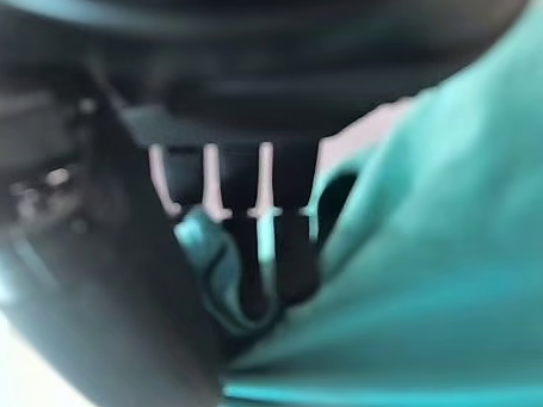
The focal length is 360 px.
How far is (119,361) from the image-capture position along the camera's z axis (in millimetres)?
62

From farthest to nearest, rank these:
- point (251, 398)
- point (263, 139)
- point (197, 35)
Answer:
point (251, 398) > point (263, 139) > point (197, 35)

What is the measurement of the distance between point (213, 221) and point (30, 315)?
6.8 cm

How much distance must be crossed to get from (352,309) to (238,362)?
41mm

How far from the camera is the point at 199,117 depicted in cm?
6.1

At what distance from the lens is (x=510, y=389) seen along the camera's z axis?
11.9 centimetres

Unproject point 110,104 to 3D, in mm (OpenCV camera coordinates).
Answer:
(-24, -15, 53)

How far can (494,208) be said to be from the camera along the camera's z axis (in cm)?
14.4

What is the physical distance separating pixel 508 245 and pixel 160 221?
13.0cm

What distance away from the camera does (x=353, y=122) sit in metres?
0.072

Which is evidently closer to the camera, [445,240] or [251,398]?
[251,398]

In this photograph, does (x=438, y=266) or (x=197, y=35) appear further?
(x=438, y=266)

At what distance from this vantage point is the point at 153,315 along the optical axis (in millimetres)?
60

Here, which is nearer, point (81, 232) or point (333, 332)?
point (81, 232)

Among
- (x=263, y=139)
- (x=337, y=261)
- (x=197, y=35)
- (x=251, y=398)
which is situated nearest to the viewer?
(x=197, y=35)

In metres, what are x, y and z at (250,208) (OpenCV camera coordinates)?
(-0.008, 0.002, 0.127)

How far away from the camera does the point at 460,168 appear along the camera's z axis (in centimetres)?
15.7

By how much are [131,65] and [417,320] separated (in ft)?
0.372

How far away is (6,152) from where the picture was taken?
1.91 inches

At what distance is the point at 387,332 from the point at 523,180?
0.276 ft

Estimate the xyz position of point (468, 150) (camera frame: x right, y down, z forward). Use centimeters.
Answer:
(8.6, -2.3, 17.0)

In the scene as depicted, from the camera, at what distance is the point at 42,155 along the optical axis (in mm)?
49
